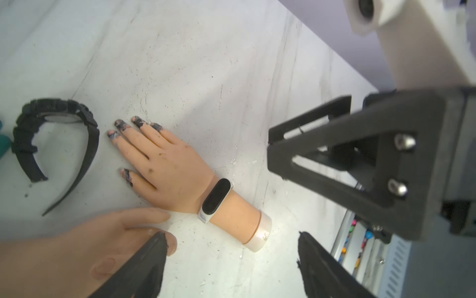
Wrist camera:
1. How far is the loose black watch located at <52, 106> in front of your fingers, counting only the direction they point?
0.132 meters
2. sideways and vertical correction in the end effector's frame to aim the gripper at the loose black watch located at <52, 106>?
Left 0.213 meters and up 0.040 meters
